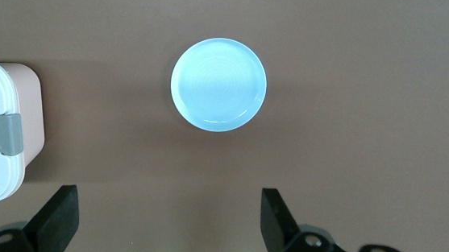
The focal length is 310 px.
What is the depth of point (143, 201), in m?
0.67
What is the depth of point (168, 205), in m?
0.67
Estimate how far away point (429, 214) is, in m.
0.67
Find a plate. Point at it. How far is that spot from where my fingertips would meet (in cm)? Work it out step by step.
Where the fingertips would meet: pixel (172, 195), depth: about 16.4 cm
Plate: pixel (218, 76), depth: about 61.3 cm
Forward = object depth - fingertip depth = 61.3 - 16.4 = 44.9 cm
Right of the fingertips: about 6.1 cm
Down from the fingertips: about -6.9 cm
Distance = sqrt(forward^2 + right^2 + down^2) = sqrt(44.9^2 + 6.1^2 + (-6.9)^2) = 45.8 cm
